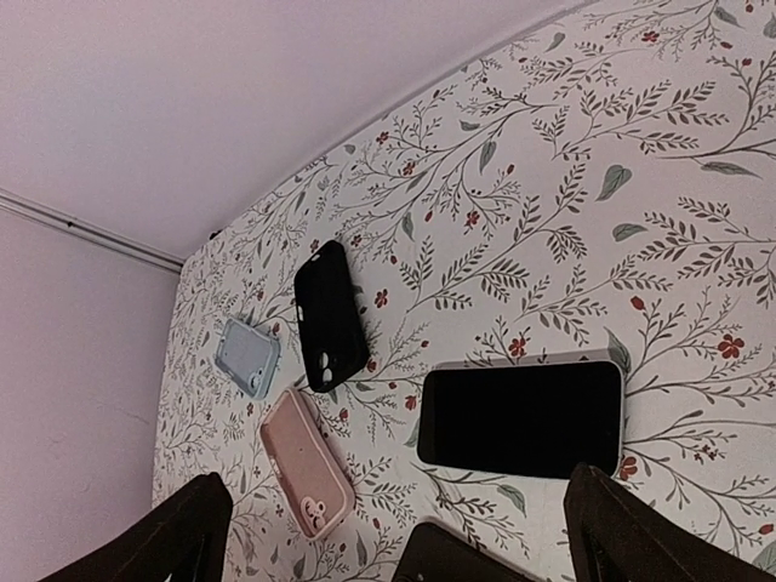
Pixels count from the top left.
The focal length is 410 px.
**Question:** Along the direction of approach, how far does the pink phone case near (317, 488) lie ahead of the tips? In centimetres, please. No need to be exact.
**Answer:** 18 centimetres

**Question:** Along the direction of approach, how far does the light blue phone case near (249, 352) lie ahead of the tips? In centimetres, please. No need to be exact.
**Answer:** 36 centimetres

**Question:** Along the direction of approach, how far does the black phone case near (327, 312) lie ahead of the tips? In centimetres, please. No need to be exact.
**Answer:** 30 centimetres

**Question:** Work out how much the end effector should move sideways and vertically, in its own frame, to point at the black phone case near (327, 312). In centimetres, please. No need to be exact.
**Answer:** 6 centimetres to the left, 11 centimetres down

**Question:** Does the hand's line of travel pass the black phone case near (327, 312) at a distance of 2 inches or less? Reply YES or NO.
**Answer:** NO

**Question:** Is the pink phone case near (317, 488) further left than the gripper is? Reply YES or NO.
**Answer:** YES

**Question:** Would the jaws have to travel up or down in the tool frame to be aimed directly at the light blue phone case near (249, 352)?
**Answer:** down

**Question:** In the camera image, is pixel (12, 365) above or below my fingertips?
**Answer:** above

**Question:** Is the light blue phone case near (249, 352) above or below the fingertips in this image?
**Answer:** above

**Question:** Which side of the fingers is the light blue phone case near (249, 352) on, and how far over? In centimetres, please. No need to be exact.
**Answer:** 18 centimetres to the left

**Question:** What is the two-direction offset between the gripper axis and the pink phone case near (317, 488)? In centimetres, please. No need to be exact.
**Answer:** 7 centimetres to the left, 23 centimetres down

